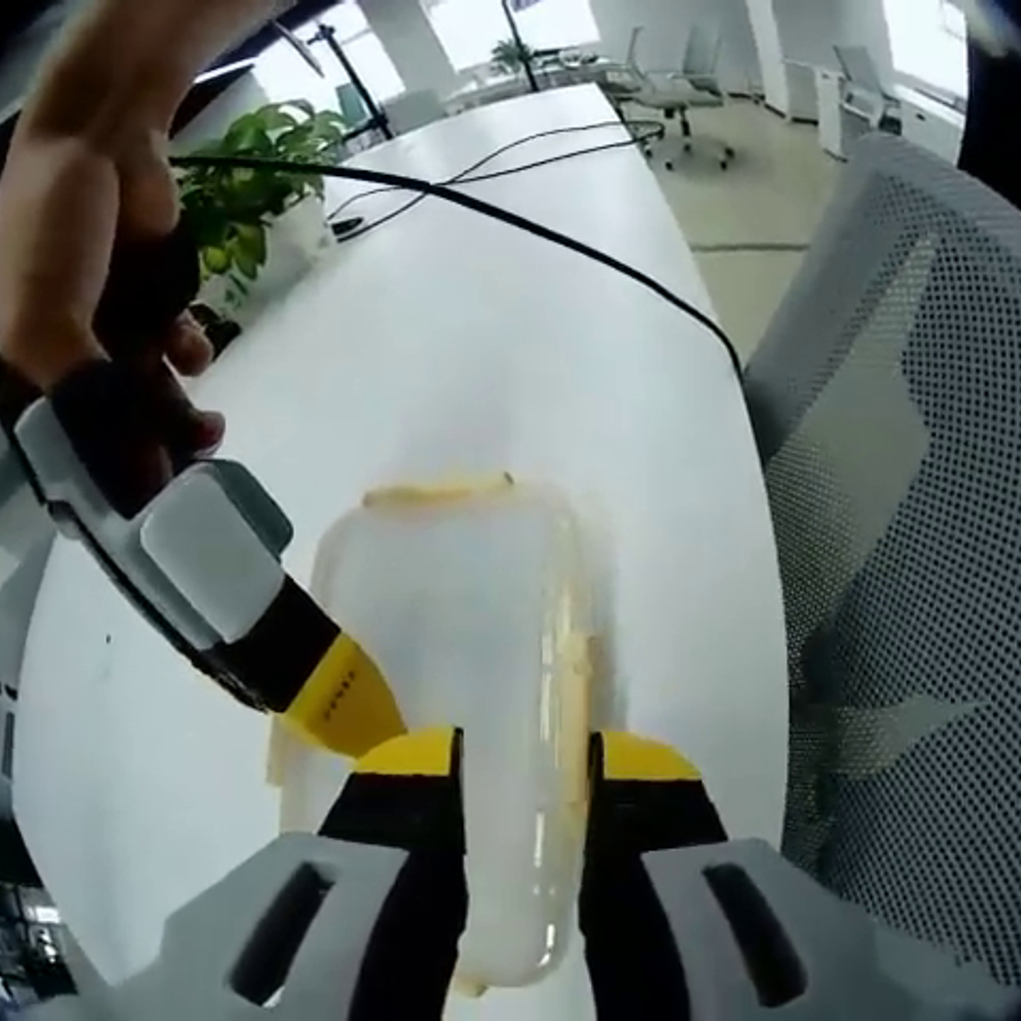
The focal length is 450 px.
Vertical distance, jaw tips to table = 2.8 inches
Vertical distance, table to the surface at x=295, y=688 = 4.8 inches
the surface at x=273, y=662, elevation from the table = 5.1 inches
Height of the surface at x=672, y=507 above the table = 0.0 inches
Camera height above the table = 7.8 inches
